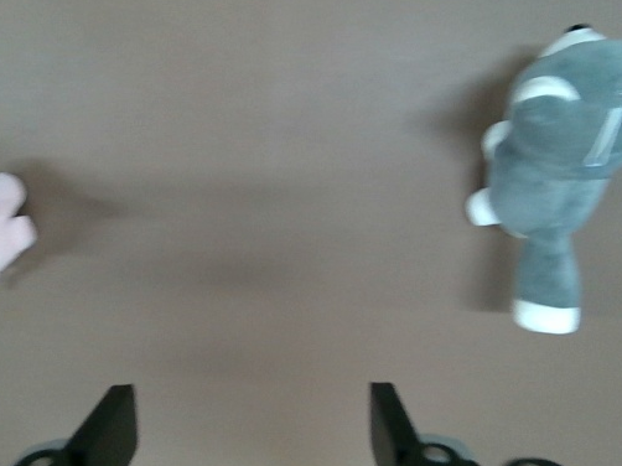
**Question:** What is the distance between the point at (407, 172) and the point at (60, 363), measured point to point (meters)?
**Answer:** approximately 0.507 meters

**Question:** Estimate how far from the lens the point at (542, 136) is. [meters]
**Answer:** approximately 0.393 meters

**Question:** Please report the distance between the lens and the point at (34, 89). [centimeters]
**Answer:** approximately 54.1 centimeters

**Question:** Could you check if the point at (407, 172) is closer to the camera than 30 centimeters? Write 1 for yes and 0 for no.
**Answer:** 0

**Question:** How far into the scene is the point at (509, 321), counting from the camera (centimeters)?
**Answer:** approximately 56.9 centimeters

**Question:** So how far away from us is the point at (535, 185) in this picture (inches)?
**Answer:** approximately 17.5 inches

